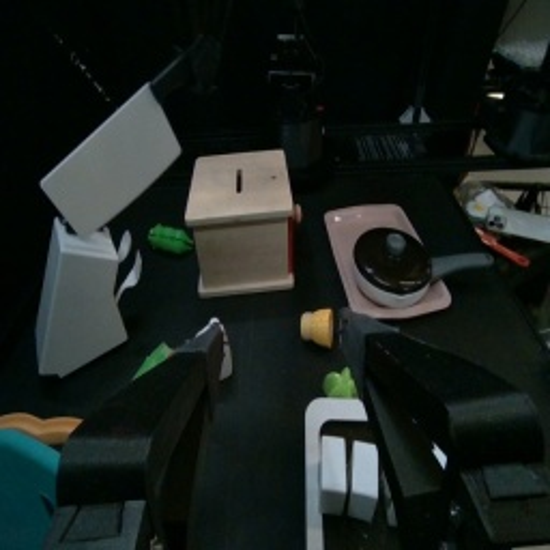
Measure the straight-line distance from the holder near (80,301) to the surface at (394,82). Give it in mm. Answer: 681 mm
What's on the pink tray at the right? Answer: It's a small pan with a dark lid and a grey handle.
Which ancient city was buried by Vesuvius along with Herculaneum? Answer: Pompeii
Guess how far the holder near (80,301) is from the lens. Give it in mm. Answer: 365 mm
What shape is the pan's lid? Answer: Round, with a knob on top
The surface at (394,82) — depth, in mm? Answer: 726 mm
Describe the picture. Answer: A gripper with two dark jaws reaches over a black table holding a wooden box with a slot, a small lidded pan on a pink tray, a pale knife block with a cleaver, and some toy-like food.
